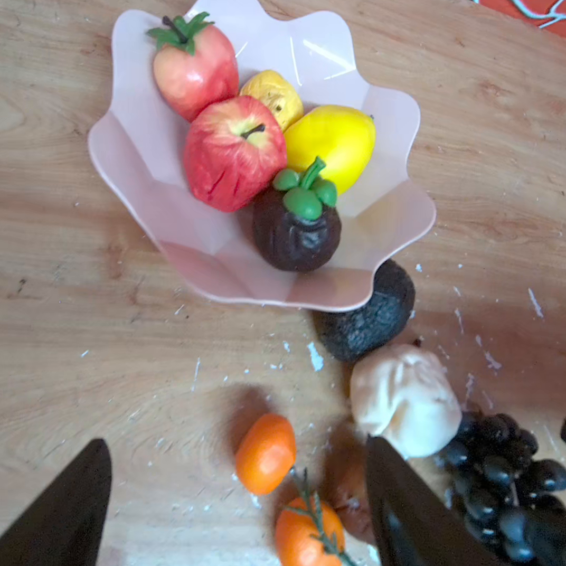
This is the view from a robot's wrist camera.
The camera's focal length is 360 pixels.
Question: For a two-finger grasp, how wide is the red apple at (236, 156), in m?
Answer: 0.074 metres

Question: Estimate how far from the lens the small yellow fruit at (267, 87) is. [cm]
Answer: 27.0 centimetres

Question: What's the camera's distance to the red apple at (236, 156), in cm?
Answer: 22.7 centimetres

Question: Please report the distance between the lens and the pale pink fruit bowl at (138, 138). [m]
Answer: 0.246 metres

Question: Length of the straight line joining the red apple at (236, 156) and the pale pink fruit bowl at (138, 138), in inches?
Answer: 2.9 inches

